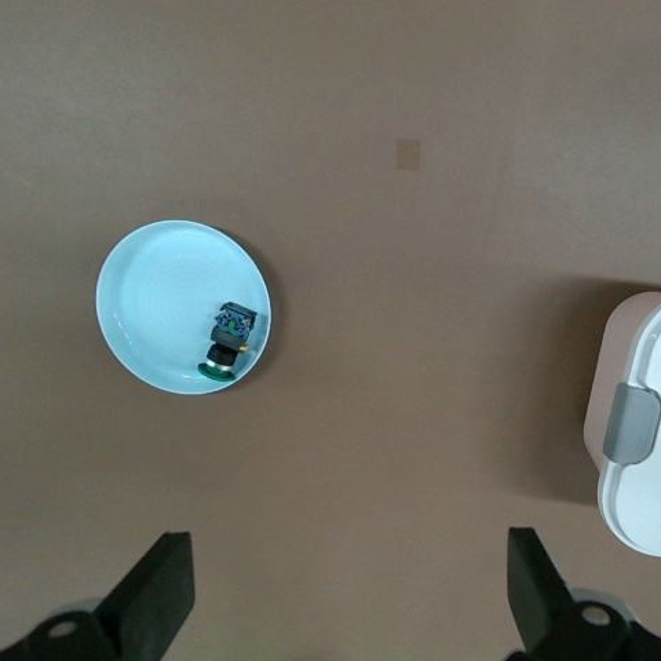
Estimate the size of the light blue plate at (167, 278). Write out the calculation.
Physical span ≈ 18.0 cm
Edges: (97, 307), (270, 307)
Apparent span = 270 - 97 = 173 px
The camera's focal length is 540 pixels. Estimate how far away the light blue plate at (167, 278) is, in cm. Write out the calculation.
Depth = focal length × physical span / apparent span = 540 × 18.0 / 173 = 56.2 cm
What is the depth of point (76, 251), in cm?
55.7
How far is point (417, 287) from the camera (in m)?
0.56
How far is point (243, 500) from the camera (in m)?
0.62
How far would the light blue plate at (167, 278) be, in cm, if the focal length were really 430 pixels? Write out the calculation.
Depth = focal length × physical span / apparent span = 430 × 18.0 / 173 = 44.7 cm
